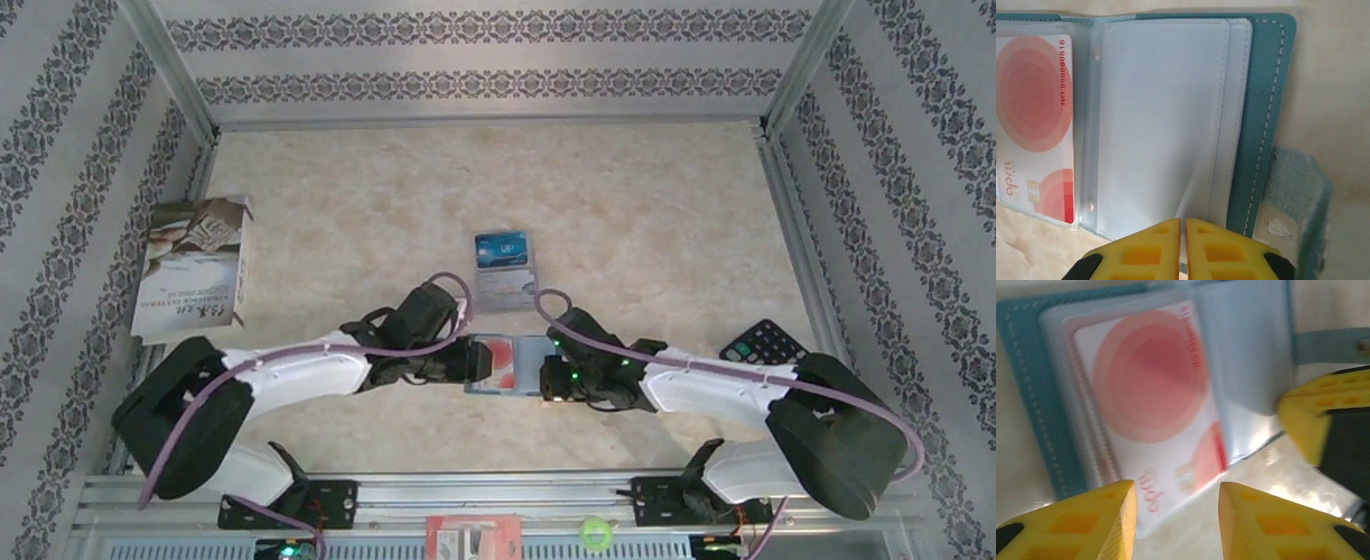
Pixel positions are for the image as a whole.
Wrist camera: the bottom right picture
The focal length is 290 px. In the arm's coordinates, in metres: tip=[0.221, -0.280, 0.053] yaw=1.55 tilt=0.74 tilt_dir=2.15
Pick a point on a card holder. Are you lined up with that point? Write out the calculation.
Card holder: pixel (1023, 381)
Where the gripper would land if it went straight down: (1131, 468)
Gap right in the picture ≈ -0.039 m
Gap up in the picture ≈ 0.036 m
Picture right, in the arm's axes = (cos(yaw), sin(yaw)) = (cos(1.55), sin(1.55)) = (0.021, 1.000)
Picture up, in the arm's axes = (-sin(yaw), cos(yaw)) = (-1.000, 0.021)
Move = gap right · picture right + gap up · picture up = -0.039 · (0.021, 1.000) + 0.036 · (-1.000, 0.021) = (-0.037, -0.038) m
New position = tip + move = (0.221, -0.280) + (-0.037, -0.038) = (0.184, -0.318) m
Distance to move = √((-0.037)² + (-0.038)²) = 0.053 m
Lined up (within 0.02 m)? 0.053 ≥ 0.02, so no
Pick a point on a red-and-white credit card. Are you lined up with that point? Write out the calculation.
Red-and-white credit card: pixel (1151, 396)
Where the gripper would land if it went straight down: (1131, 468)
Gap right in the picture ≈ 0.008 m
Gap up in the picture ≈ 0.030 m
Picture right, in the arm's axes = (cos(yaw), sin(yaw)) = (cos(1.55), sin(1.55)) = (0.021, 1.000)
Picture up, in the arm's axes = (-sin(yaw), cos(yaw)) = (-1.000, 0.021)
Move = gap right · picture right + gap up · picture up = 0.008 · (0.021, 1.000) + 0.030 · (-1.000, 0.021) = (-0.030, 0.009) m
New position = tip + move = (0.221, -0.280) + (-0.030, 0.009) = (0.191, -0.271) m
Distance to move = √((-0.030)² + 0.009²) = 0.031 m
Lined up (within 0.02 m)? 0.031 ≥ 0.02, so no
